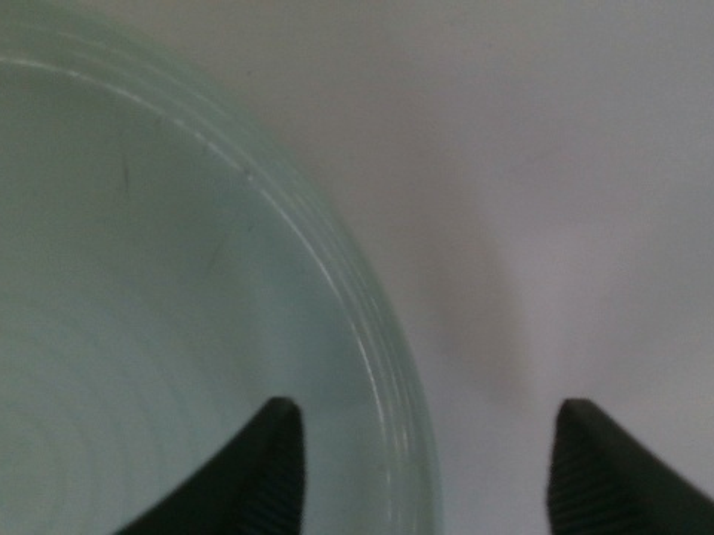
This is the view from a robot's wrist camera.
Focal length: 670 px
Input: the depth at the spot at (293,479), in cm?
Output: Roughly 11.2 cm
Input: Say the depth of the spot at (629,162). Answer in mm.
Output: Roughly 136 mm
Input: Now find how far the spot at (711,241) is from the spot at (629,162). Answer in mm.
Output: Roughly 23 mm
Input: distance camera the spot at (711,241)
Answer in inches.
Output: Roughly 5.3 in
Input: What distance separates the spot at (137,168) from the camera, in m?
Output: Roughly 0.149 m
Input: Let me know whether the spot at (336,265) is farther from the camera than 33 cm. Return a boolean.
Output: False
